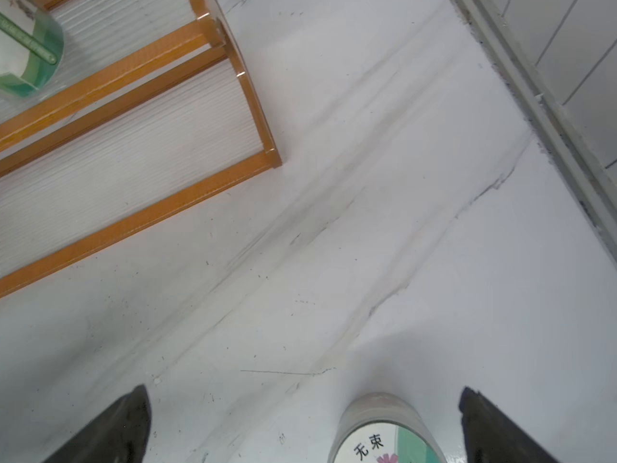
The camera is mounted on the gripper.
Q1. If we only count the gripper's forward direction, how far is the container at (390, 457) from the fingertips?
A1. 6.4 cm.

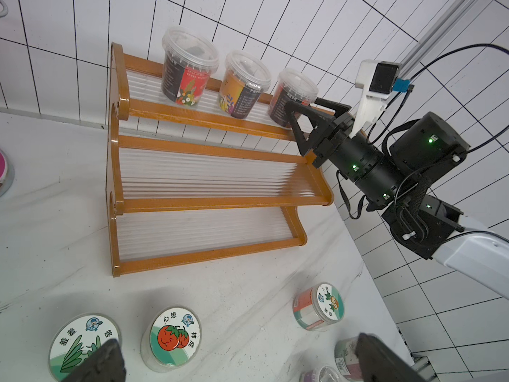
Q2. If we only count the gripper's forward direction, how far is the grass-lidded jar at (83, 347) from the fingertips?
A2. 13.6 cm.

